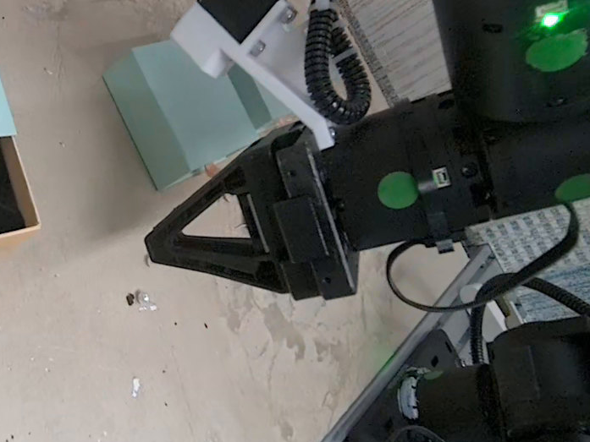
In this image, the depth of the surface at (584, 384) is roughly 475 millimetres.
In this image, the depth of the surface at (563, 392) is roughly 477 millimetres.
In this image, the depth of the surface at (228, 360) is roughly 402 millimetres.
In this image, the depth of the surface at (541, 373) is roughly 489 millimetres.
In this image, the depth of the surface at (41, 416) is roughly 275 millimetres.
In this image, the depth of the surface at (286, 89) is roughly 278 millimetres.
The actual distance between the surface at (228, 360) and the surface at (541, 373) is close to 221 millimetres.
